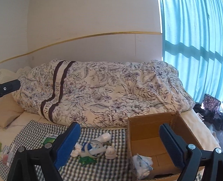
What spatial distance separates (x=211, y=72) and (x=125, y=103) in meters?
1.638

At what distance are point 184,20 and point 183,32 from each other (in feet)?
0.580

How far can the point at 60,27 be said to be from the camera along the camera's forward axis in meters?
1.177

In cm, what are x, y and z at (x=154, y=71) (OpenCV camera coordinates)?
(30.1, -13.6, 72.1)

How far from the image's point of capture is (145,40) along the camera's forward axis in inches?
44.32

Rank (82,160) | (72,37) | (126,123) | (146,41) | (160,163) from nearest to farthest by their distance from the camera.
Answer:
(160,163)
(82,160)
(126,123)
(146,41)
(72,37)

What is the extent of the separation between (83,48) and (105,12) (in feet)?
1.725

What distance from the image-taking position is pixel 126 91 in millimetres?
721

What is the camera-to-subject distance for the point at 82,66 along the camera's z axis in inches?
36.74

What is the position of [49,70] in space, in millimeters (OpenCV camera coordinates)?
(-598, -192, 897)

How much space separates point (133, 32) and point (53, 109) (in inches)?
44.51

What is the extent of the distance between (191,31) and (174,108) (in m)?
1.256

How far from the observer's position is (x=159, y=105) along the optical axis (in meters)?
0.553

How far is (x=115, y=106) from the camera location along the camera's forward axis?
2.061 feet

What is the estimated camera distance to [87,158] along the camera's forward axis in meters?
0.385

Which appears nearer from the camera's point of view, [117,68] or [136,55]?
[117,68]

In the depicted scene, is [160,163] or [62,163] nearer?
[62,163]

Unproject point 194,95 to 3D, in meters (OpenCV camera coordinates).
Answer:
(1.329, 0.073, 1.367)

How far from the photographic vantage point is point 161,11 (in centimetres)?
96.7

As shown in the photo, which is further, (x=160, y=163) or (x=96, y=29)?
(x=96, y=29)

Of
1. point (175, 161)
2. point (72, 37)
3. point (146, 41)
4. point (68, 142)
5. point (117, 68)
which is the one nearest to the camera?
point (175, 161)

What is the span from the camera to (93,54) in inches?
50.07

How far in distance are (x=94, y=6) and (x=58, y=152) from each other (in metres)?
1.459
